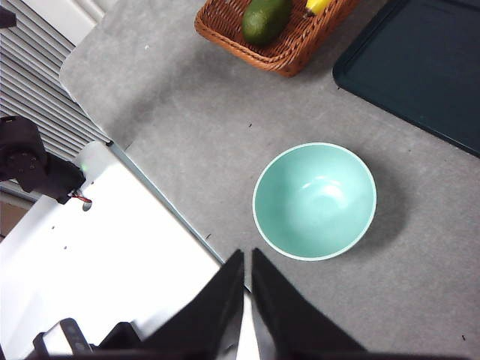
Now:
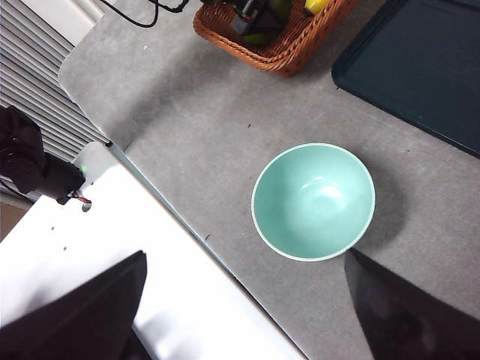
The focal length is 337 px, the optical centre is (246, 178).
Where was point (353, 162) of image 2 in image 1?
[355, 162]
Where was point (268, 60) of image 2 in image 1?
[270, 60]
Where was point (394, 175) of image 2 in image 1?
[395, 174]
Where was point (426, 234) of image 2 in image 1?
[427, 234]
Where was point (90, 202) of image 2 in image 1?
[90, 201]
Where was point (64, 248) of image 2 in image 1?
[65, 247]
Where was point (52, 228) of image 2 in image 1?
[53, 227]
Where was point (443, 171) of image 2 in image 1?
[444, 171]
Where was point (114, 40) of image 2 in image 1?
[115, 40]
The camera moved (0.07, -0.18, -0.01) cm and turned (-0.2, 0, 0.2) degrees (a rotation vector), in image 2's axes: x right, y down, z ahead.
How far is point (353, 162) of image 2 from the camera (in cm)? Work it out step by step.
Match in image 1: (355, 162)
Lens distortion: small
Corrected for the turn = (355, 162) rotated by (0.2, 0, -0.2) degrees = (355, 160)
Shift in x = 355 - 353 = 2 px, too small to triangulate
Estimated depth ≈ 32.8 cm
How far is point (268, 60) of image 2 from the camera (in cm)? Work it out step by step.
Match in image 1: (270, 60)
Lens distortion: small
Corrected for the turn = (270, 60) rotated by (0.2, 0, -0.2) degrees = (270, 59)
Shift in x = 270 - 268 = 2 px, too small to triangulate
Estimated depth ≈ 40.2 cm
